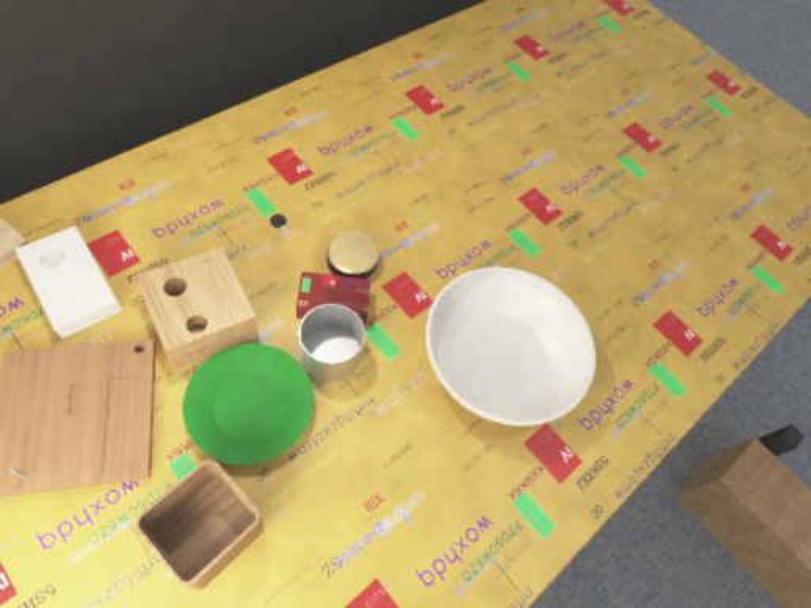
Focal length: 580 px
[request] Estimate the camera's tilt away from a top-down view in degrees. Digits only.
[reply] 31
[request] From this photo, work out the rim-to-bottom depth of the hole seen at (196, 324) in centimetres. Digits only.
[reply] 2.8
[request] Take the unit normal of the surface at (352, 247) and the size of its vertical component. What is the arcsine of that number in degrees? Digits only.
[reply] 90
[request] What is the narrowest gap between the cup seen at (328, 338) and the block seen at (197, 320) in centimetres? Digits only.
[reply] 6.5
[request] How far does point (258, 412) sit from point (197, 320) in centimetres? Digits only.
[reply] 15.8
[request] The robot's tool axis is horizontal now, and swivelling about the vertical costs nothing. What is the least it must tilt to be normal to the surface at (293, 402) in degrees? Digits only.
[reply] 66
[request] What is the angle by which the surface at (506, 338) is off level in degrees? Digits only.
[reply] 0
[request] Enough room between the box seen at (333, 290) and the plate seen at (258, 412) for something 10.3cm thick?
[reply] Nope.
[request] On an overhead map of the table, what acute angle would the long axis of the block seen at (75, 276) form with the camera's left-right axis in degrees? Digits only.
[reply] 54
